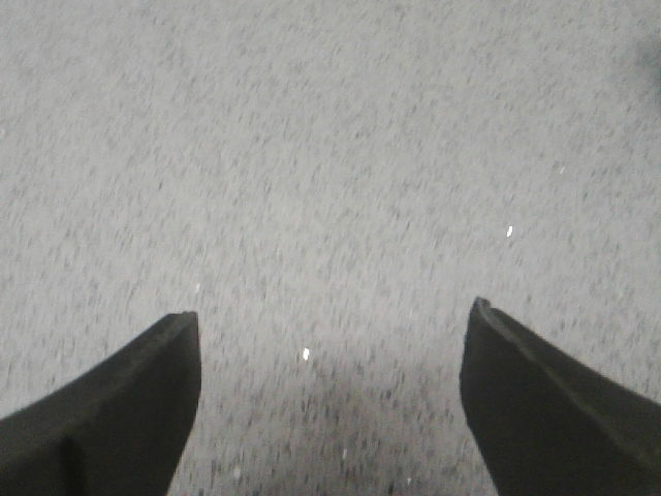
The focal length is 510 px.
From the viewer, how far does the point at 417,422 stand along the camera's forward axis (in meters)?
0.241

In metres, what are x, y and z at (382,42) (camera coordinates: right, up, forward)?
(0.037, 0.131, 0.366)

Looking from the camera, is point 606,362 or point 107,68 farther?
point 107,68

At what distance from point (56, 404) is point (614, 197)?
306mm

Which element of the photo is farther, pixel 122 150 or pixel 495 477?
pixel 122 150

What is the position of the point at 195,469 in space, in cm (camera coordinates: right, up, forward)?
(-6.2, -11.2, 23.3)

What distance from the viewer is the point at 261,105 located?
34.0 centimetres

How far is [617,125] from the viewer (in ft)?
1.061

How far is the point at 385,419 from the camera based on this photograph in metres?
0.242

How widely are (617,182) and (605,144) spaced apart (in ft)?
0.093

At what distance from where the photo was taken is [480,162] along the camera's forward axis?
1.026ft

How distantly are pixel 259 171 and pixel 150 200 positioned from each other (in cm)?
6.8

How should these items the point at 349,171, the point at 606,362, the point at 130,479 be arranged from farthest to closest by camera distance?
the point at 349,171
the point at 606,362
the point at 130,479

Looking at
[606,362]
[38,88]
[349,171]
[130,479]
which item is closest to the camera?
[130,479]

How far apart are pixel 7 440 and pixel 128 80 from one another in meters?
0.334

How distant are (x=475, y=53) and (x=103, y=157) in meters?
0.260

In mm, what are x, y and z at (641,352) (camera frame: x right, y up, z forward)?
(154, -63, 253)

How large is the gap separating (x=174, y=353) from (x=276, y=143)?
0.788 ft

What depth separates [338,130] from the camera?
0.328m

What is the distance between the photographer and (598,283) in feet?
0.892

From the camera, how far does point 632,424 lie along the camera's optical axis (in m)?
0.069

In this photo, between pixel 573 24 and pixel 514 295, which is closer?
pixel 514 295

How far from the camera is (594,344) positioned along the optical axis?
256 mm
